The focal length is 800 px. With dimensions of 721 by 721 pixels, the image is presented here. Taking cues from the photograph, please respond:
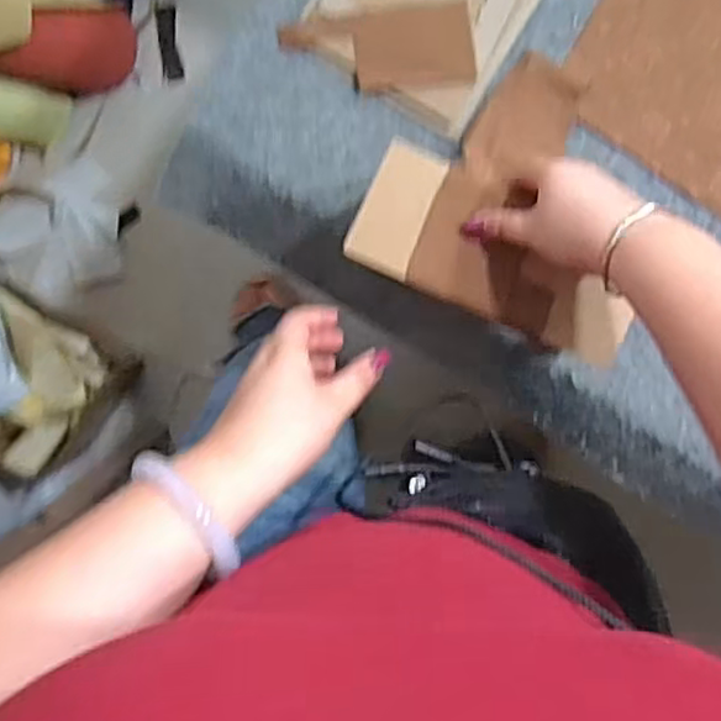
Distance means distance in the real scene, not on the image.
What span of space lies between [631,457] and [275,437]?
0.455 metres

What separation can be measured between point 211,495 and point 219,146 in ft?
1.322

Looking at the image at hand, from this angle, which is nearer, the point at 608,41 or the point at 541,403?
the point at 608,41

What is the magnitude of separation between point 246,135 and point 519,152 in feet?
0.841

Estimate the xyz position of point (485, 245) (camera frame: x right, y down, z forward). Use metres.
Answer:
(0.095, -0.087, 0.575)

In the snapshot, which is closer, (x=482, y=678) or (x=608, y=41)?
(x=482, y=678)

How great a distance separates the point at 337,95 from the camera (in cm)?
73.6

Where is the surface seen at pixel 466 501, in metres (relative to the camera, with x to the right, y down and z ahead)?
(0.075, 0.093, 0.549)

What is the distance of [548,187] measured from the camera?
1.691 ft

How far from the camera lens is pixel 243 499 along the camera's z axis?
1.521 feet

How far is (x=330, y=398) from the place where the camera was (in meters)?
0.514

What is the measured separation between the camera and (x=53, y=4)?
116.2 centimetres

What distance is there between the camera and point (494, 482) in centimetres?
55.7

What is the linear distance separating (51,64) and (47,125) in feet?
0.657

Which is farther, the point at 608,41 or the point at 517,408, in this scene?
the point at 517,408

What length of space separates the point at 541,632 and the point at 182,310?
133.2 cm

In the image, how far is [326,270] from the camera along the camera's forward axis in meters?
0.829

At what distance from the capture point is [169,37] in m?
1.435

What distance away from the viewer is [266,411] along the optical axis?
49.7cm

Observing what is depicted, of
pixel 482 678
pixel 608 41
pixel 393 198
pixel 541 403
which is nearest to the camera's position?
pixel 482 678

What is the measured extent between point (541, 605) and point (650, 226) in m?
0.246

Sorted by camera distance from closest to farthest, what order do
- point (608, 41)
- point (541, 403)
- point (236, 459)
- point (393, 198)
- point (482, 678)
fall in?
point (482, 678), point (236, 459), point (393, 198), point (608, 41), point (541, 403)

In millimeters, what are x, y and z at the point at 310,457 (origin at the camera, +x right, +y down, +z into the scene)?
(-26, 55, 493)
